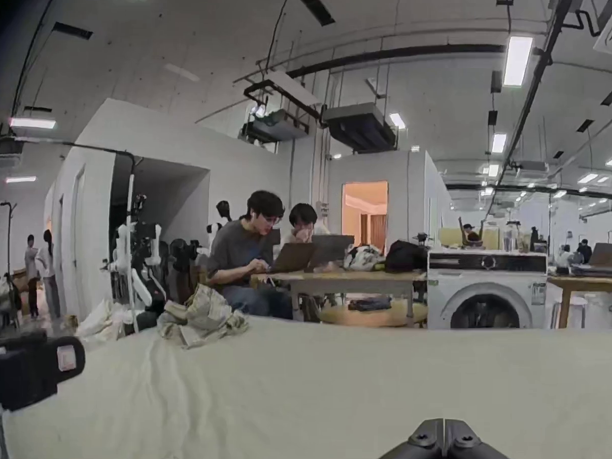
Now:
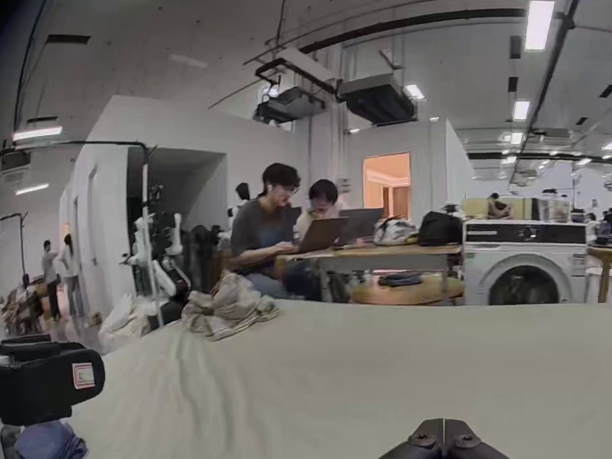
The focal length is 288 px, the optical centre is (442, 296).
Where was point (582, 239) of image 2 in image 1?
[542, 269]
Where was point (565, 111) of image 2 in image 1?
[543, 145]
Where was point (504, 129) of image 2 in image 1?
[482, 161]
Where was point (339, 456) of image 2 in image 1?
[286, 450]
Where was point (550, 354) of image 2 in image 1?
[495, 373]
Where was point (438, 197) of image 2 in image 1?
[414, 226]
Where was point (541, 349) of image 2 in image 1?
[486, 369]
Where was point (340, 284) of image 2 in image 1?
[313, 306]
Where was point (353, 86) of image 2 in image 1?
[337, 112]
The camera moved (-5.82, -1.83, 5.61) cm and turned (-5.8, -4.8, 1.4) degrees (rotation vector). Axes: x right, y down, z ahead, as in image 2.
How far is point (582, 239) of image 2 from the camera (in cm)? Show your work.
Same point in image 1: (542, 269)
Lens distortion: too large to triangulate
Estimated depth ≈ 121.2 cm
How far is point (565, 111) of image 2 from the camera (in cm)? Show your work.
Same point in image 1: (543, 145)
Lens distortion: too large to triangulate
Estimated depth ≈ 633.3 cm
